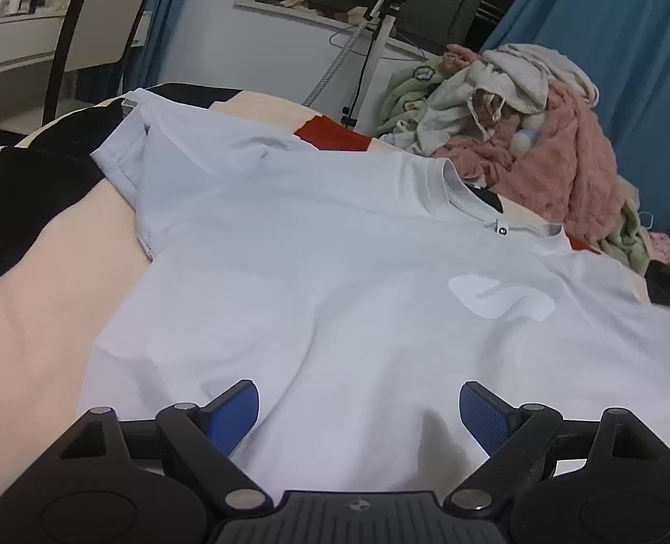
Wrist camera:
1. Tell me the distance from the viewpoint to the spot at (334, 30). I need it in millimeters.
1398 mm.
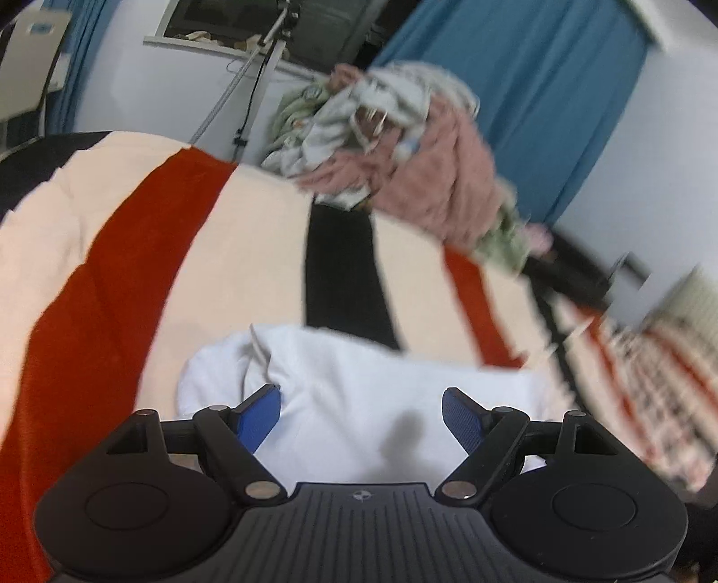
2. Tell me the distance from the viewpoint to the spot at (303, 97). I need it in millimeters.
1041 mm.
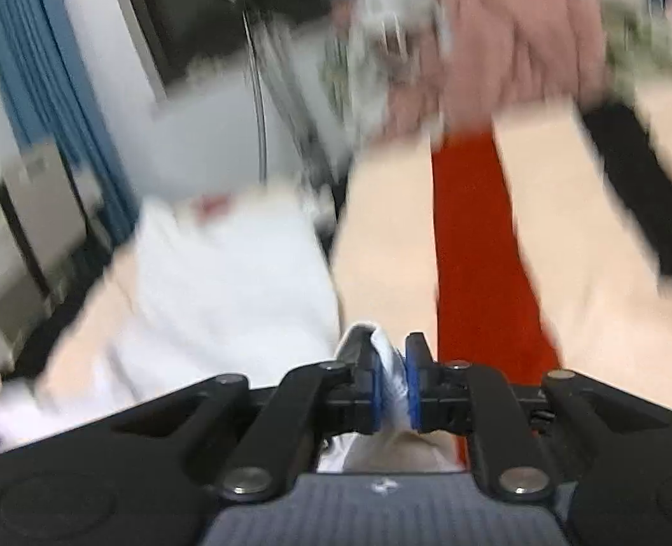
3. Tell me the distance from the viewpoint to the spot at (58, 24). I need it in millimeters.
1616 mm.
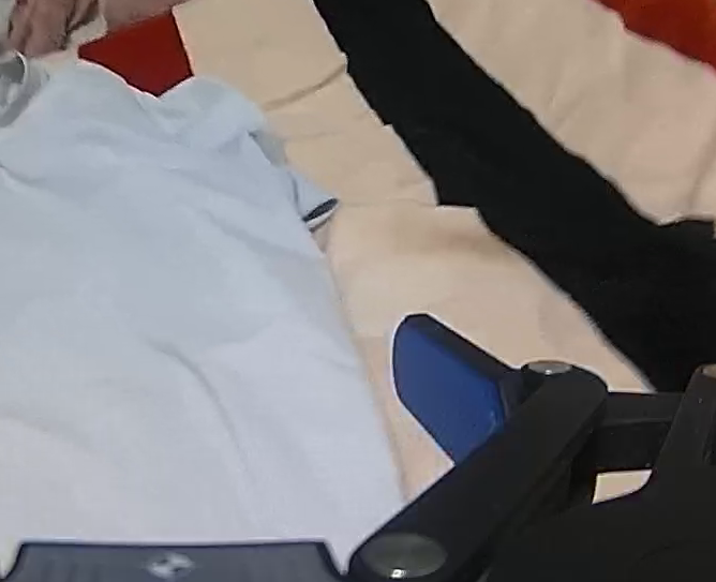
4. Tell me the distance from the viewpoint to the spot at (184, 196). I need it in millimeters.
434 mm.
